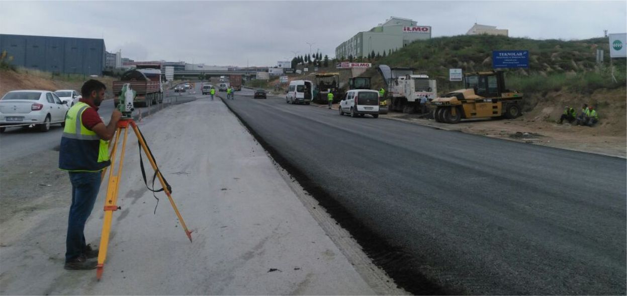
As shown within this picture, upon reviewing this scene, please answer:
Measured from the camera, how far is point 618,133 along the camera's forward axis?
65.8 ft

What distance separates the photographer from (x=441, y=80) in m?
44.2

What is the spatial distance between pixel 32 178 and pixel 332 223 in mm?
6659

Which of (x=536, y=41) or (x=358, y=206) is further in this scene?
(x=536, y=41)

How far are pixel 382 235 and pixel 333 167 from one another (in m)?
5.32

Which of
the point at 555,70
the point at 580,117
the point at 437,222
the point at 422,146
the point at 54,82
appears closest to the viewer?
the point at 437,222

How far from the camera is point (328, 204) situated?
7.76 m

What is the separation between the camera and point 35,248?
5.48m

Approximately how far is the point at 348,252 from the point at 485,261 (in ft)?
4.87

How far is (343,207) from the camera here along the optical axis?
7.57 metres

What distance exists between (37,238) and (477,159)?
412 inches

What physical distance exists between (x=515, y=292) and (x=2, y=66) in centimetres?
5368

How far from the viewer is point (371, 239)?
19.6 ft

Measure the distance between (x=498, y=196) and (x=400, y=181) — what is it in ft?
6.50

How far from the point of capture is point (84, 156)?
15.6 ft

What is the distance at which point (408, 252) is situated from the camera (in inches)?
216

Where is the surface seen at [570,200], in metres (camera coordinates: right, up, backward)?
(4.38, -0.89, -8.18)

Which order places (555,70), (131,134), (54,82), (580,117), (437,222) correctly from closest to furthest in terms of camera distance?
(437,222)
(131,134)
(580,117)
(555,70)
(54,82)

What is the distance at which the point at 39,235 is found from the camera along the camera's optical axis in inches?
235

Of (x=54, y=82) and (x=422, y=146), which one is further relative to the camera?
(x=54, y=82)

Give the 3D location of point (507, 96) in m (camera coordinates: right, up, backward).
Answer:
(10.90, 2.87, -27.06)

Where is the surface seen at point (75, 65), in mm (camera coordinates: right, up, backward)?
(-34633, 12019, -69812)

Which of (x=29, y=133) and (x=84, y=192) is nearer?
(x=84, y=192)
